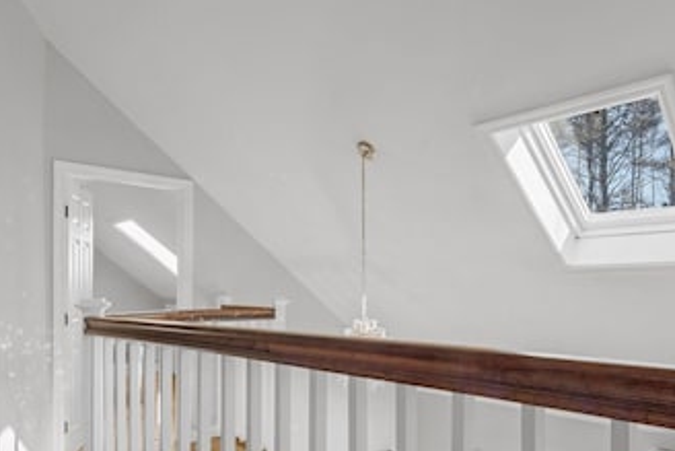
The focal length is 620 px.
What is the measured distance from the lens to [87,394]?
92.9 inches

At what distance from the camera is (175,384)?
1.68 m

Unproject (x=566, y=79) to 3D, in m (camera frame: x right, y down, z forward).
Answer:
(0.96, -0.61, 2.55)

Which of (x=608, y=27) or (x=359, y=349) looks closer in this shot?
(x=359, y=349)

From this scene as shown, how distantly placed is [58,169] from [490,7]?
2.99m

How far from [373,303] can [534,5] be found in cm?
313

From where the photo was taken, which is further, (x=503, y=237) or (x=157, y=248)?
(x=157, y=248)

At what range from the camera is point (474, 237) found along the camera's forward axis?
3.69 metres

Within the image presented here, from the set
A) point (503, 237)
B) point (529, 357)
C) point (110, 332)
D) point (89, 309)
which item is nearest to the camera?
point (529, 357)

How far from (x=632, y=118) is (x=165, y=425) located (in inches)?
101

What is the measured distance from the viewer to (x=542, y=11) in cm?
236

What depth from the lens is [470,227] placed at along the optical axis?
3.64 meters

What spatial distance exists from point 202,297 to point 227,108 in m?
1.97

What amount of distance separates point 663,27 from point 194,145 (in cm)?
329

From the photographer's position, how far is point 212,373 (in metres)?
1.61

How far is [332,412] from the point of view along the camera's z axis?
4675 mm

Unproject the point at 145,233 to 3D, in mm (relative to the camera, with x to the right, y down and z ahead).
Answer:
(-1877, 122, 6774)

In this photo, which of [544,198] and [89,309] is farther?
[89,309]

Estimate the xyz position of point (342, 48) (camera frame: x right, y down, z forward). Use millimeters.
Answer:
(50, -832, 3141)

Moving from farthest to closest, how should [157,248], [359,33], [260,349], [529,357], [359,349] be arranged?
[157,248] > [359,33] > [260,349] > [359,349] > [529,357]

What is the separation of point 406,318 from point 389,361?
4.10 meters

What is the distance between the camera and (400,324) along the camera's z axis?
5.07 metres

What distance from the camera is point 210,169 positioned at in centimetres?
483
